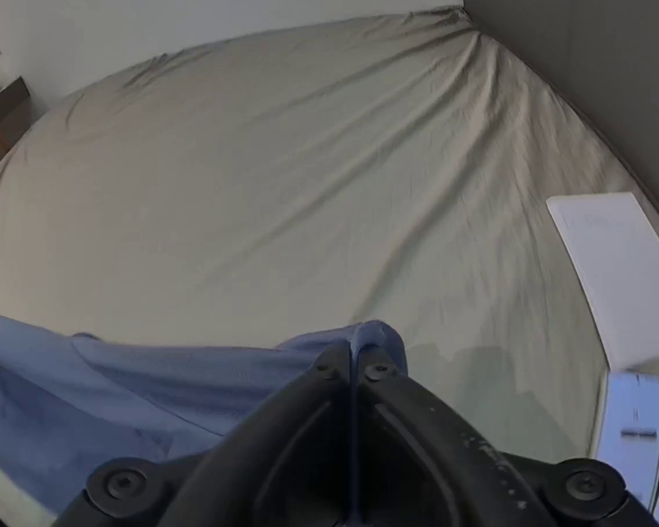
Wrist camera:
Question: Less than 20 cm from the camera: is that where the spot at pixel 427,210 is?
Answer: no

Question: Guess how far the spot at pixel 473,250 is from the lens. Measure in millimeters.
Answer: 329

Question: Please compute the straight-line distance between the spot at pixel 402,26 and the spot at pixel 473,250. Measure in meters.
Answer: 0.895

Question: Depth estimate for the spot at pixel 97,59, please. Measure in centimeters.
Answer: 110.1

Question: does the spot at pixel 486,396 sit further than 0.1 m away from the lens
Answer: yes

